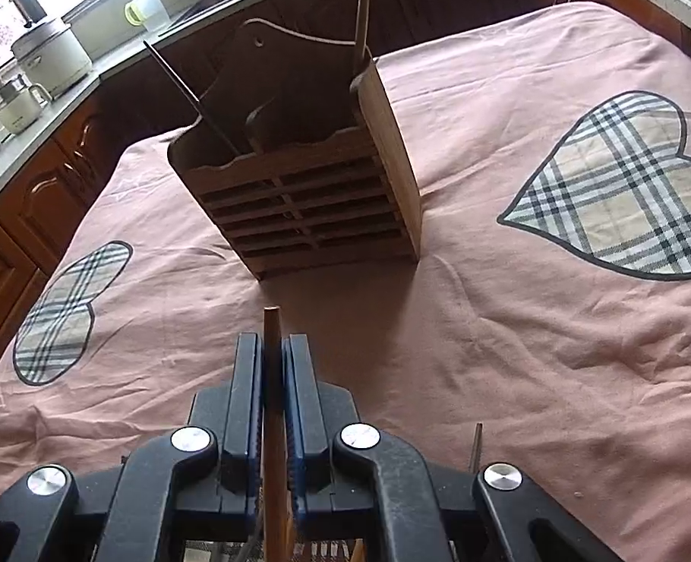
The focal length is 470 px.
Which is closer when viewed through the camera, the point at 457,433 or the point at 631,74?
the point at 457,433

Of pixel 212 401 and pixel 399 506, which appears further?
pixel 212 401

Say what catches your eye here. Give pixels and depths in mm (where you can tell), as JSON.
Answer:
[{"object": "wooden chopstick", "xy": [272, 434]}, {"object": "slatted wooden utensil holder", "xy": [318, 191], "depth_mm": 309}]

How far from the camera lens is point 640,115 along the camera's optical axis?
1.071 ft

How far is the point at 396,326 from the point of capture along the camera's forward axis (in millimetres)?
308

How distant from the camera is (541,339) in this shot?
26.0cm

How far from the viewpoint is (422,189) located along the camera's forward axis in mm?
390

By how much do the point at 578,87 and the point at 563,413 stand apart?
0.330m

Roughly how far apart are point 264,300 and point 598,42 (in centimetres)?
45.7

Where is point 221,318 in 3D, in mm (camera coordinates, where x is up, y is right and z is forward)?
(-32, -101, 374)

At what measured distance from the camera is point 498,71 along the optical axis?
1.544 ft

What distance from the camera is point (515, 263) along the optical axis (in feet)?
1.000

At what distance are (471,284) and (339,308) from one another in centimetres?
9.6

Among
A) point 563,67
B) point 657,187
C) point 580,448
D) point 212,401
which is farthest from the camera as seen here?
point 563,67

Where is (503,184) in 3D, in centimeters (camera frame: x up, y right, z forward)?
(7.4, 13.0, 35.8)

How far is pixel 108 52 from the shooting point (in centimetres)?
178.7

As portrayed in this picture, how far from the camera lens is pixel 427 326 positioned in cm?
29.9

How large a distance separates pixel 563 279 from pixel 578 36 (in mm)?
361
